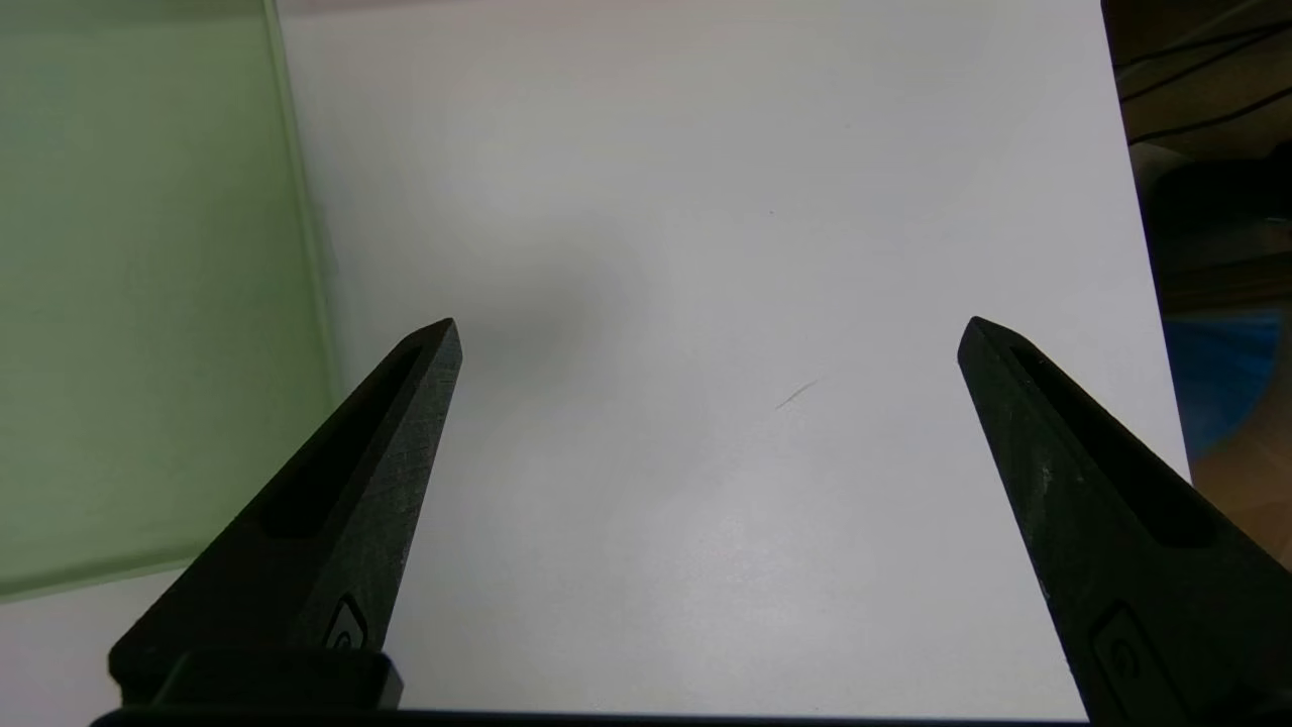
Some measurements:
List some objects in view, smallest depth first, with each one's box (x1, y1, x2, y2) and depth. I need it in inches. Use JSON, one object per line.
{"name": "green plastic tray", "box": [0, 0, 335, 599], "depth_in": 10.7}
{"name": "blue object", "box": [1164, 311, 1282, 460], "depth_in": 48.3}

